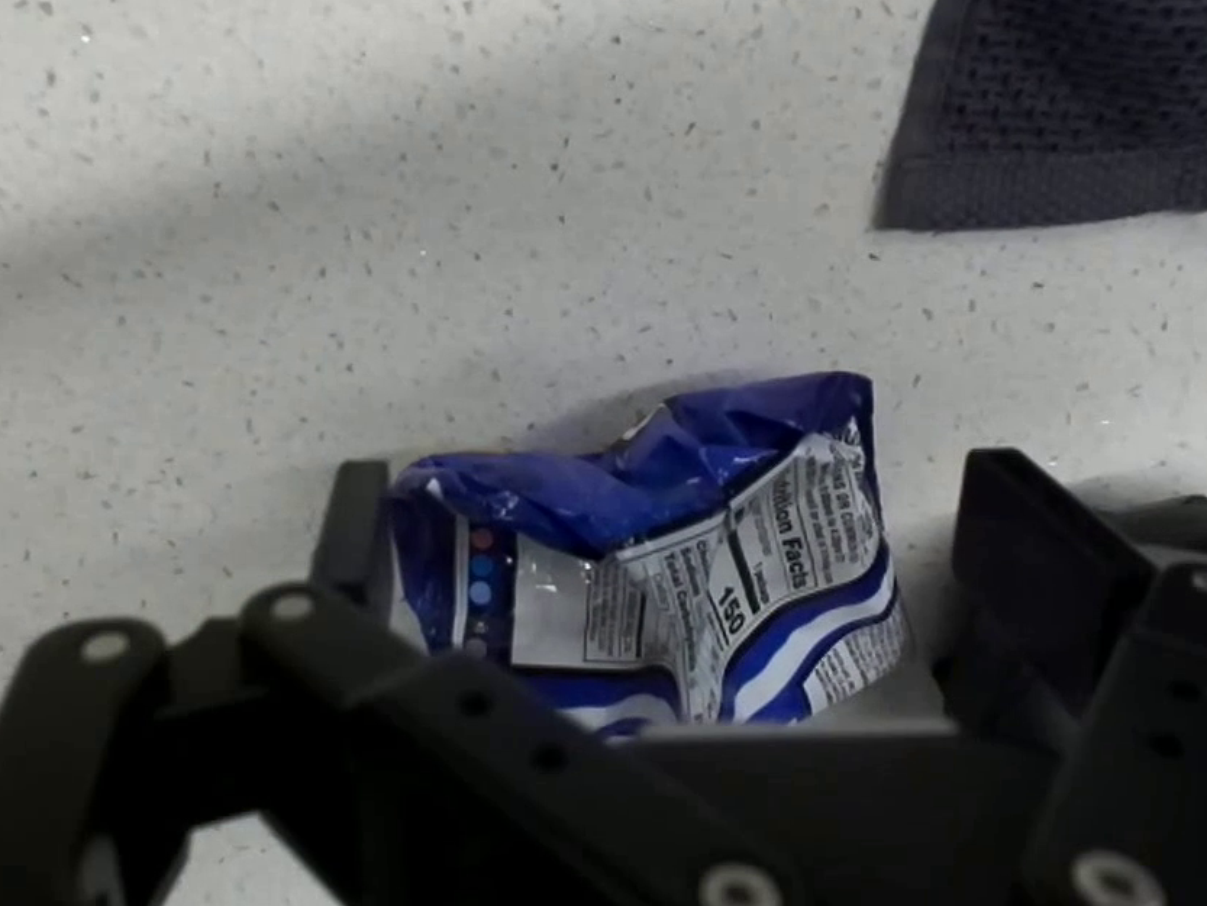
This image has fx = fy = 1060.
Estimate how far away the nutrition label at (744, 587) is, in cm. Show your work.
Physical size ≈ 5.7 cm
Edges: (665, 636), (875, 508)
Apparent size = sqrt((875 - 665)^2 + (636 - 508)^2) = 246 px
Distance = focal length * physical size / apparent size = 1060 * 5.7 / 246 = 24.6 cm
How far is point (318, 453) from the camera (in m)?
0.269
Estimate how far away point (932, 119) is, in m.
0.243
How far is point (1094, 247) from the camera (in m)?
0.262
